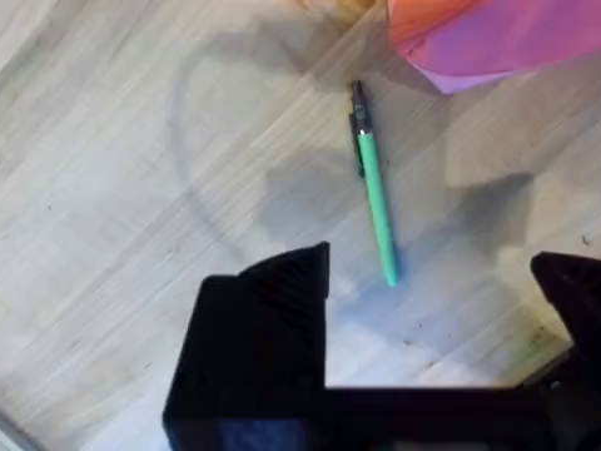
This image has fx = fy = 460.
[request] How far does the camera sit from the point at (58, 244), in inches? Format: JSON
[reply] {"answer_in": 13.7}
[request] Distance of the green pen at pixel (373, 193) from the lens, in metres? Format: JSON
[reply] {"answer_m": 0.311}
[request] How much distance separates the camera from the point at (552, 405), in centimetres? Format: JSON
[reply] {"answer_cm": 33.5}
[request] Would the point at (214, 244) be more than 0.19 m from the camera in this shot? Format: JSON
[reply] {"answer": true}
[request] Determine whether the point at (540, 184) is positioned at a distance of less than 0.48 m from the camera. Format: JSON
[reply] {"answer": true}
